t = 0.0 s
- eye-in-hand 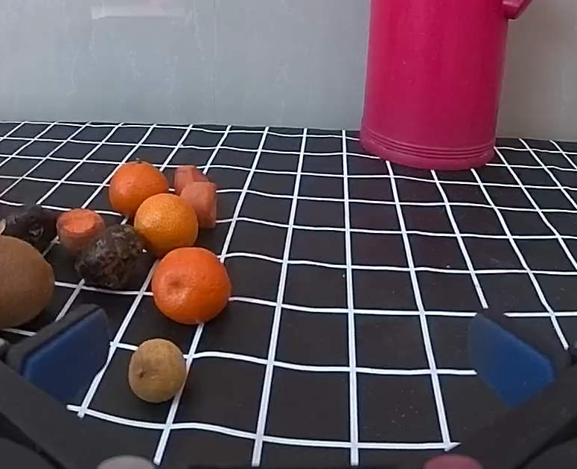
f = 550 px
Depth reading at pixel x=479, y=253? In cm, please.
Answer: approx. 35.9 cm
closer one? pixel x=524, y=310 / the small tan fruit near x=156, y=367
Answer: the small tan fruit near x=156, y=367
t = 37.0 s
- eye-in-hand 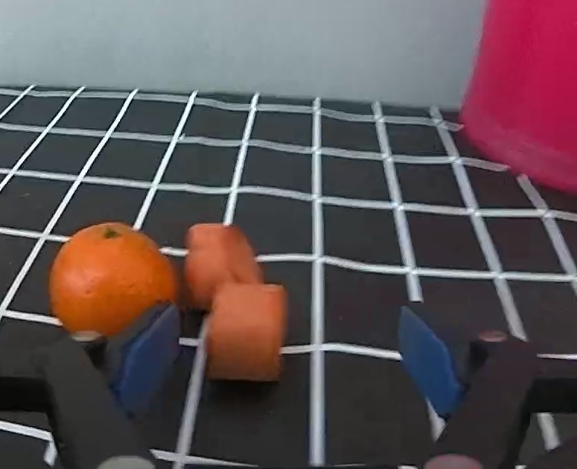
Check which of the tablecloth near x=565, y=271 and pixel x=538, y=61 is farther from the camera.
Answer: pixel x=538, y=61
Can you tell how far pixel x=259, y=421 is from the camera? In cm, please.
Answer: approx. 16.5 cm
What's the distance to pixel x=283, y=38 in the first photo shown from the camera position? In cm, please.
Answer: approx. 56.2 cm
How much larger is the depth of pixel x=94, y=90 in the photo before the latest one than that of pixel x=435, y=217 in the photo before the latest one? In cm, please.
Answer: approx. 19.6 cm
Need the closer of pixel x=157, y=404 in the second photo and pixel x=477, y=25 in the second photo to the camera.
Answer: pixel x=157, y=404 in the second photo
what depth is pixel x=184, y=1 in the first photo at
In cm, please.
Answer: approx. 54.9 cm
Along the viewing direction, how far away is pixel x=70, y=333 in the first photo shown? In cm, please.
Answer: approx. 11.1 cm
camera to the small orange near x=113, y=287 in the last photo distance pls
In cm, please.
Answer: approx. 16.3 cm
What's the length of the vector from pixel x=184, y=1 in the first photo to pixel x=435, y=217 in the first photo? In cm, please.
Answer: approx. 35.6 cm
